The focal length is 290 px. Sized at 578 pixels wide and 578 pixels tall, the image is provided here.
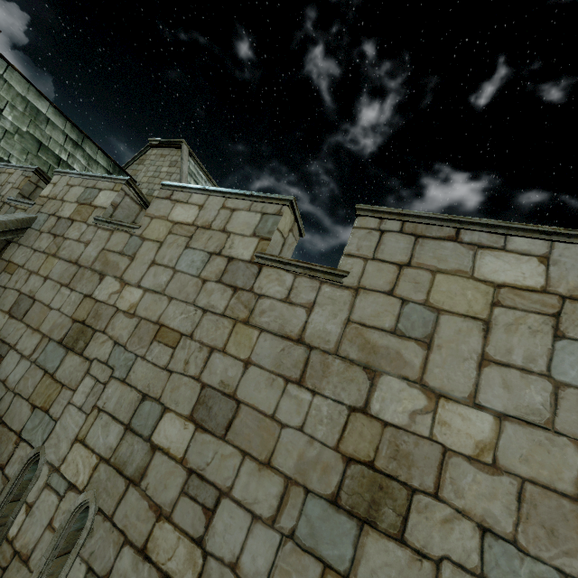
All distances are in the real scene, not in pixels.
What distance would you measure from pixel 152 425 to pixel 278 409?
1.37 m

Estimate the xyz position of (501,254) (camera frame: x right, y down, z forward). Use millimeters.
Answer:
(1892, -309, 2570)

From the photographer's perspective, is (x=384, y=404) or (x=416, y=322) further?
(x=416, y=322)

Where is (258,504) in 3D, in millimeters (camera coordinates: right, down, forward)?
(-248, 1766, 2369)

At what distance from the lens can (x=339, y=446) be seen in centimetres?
236

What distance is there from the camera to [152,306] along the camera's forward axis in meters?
3.63

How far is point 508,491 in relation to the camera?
6.36ft

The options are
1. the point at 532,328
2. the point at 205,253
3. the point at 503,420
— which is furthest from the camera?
the point at 205,253

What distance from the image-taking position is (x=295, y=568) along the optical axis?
83.8 inches

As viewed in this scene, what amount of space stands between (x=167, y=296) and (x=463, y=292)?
3248mm

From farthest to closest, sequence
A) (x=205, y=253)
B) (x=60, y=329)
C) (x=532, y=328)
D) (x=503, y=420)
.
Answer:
1. (x=60, y=329)
2. (x=205, y=253)
3. (x=532, y=328)
4. (x=503, y=420)

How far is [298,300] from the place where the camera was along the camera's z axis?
3025 millimetres

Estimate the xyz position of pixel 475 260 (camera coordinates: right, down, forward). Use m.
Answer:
(1.69, -0.26, 2.62)

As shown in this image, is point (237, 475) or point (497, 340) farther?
point (237, 475)

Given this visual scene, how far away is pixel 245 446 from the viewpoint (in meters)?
2.59

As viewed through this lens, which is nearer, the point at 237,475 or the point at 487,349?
the point at 487,349

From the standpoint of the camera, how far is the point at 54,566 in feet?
9.05

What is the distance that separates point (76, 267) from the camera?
4.45 m

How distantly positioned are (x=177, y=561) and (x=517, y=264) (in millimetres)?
3803

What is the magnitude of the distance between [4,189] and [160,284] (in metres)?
5.85

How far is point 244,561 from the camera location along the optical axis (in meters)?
2.24

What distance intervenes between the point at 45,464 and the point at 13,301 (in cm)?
282

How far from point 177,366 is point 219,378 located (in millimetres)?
563
